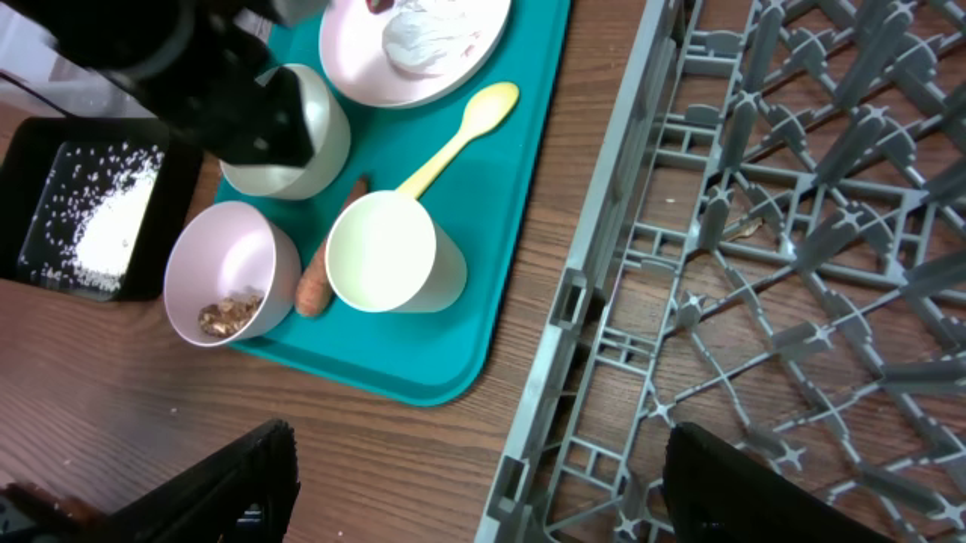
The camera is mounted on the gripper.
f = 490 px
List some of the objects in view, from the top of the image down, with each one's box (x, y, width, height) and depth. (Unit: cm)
1. gray plastic dish rack: [475, 0, 491, 543], 28.2 cm
2. teal tray: [216, 0, 353, 406], 37.8 cm
3. pink plate: [320, 0, 192, 109], 44.8 cm
4. yellow spoon: [397, 83, 122, 116], 38.2 cm
5. black tray: [0, 118, 202, 184], 58.7 cm
6. brown carrot: [296, 176, 72, 142], 38.4 cm
7. white cup: [326, 190, 140, 122], 30.5 cm
8. pink cup: [165, 202, 137, 145], 43.3 cm

